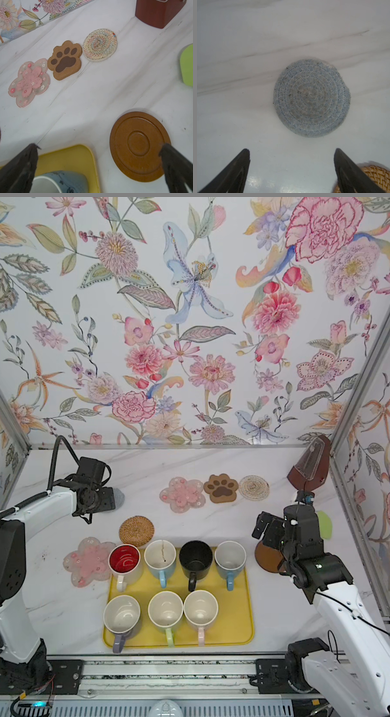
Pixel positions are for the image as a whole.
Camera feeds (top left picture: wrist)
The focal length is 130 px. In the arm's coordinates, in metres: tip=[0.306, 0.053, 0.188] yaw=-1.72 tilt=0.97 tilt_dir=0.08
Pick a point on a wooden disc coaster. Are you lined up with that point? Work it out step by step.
Wooden disc coaster: pixel (138, 146)
Spot straight below the gripper: (124, 147)
Gap right in the picture: about 0.025 m
Gap up in the picture: about 0.003 m
Picture right, in the arm's axes = (cos(yaw), sin(yaw)) = (cos(-1.72), sin(-1.72)) = (-0.149, -0.989)
Picture up, in the arm's axes = (-sin(yaw), cos(yaw)) = (0.989, -0.149)
Move = gap right * picture right + gap up * picture up = 0.025 * (-0.149, -0.989) + 0.003 * (0.989, -0.149) = (-0.001, -0.025) m
Target = tip + move = (0.306, 0.053) + (-0.001, -0.025) = (0.305, 0.028) m
Length of the move = sqrt((-0.001)^2 + (-0.025)^2) = 0.025 m
Lined up (within 0.02 m)? 0.025 >= 0.02, so no
